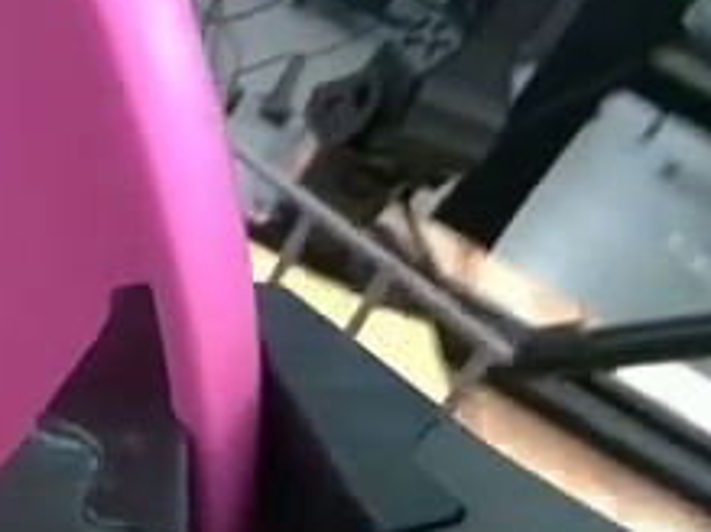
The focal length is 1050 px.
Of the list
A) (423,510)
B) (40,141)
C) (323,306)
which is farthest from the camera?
(323,306)

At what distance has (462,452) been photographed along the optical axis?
0.07 m

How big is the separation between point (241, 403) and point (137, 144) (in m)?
0.02

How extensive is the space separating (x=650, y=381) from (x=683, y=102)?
470 millimetres

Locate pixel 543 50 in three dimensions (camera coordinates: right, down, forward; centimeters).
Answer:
(19.4, -23.2, 117.9)

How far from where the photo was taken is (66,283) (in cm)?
12.1

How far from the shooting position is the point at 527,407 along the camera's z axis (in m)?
0.71

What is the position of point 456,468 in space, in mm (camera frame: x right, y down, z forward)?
(6, 13, 72)

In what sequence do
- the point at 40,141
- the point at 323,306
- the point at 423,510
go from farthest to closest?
the point at 323,306 → the point at 40,141 → the point at 423,510

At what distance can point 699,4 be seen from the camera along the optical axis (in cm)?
121.9

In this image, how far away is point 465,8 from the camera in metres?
0.60

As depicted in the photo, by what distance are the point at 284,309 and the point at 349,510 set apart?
1.37 inches

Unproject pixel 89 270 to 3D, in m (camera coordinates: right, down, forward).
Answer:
(-0.030, 0.001, 0.117)

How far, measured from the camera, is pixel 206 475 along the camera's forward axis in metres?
0.08

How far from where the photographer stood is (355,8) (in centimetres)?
388.1

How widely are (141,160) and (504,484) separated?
0.03 metres

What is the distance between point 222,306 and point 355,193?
579 mm

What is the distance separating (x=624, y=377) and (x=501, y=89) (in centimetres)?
26.0

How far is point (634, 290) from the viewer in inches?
129.15

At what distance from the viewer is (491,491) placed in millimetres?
70

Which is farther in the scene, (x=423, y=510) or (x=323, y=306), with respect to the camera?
(x=323, y=306)

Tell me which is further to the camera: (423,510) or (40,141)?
(40,141)
